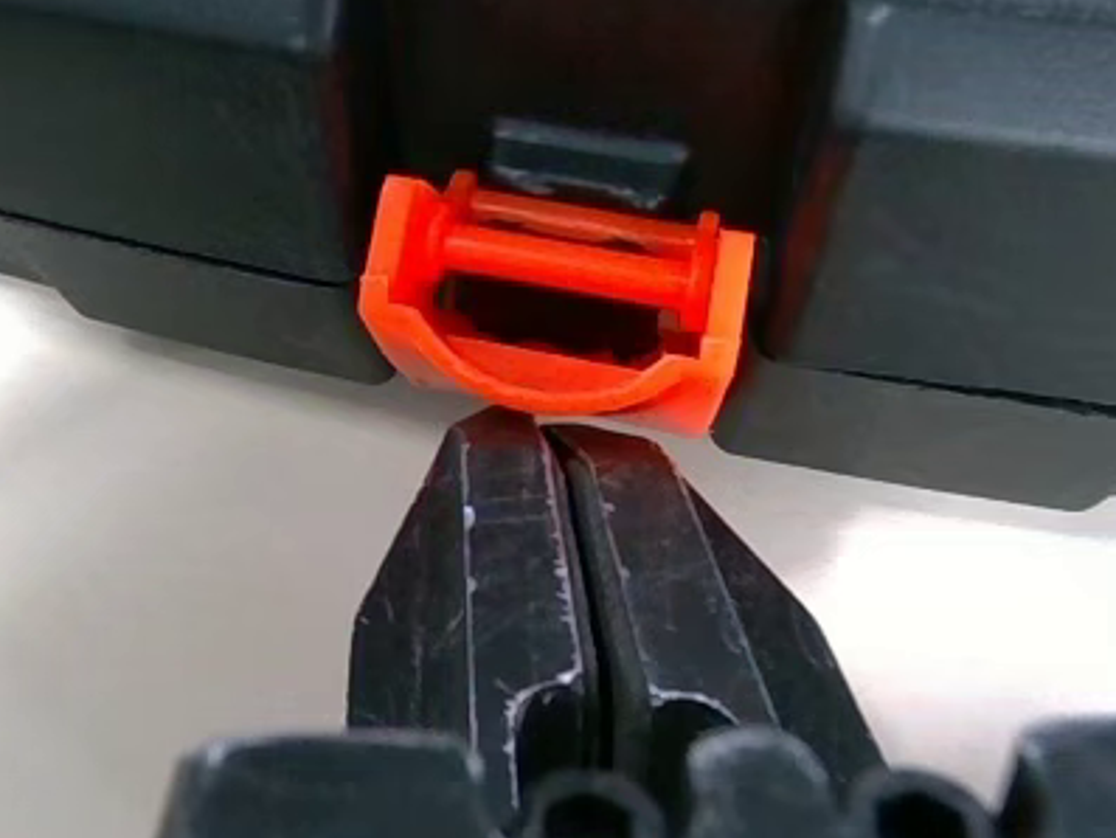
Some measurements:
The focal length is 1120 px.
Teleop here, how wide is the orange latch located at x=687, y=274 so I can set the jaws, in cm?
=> 1.5 cm
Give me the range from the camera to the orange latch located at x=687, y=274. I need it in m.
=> 0.077 m
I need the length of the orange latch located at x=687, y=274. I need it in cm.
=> 2.6 cm
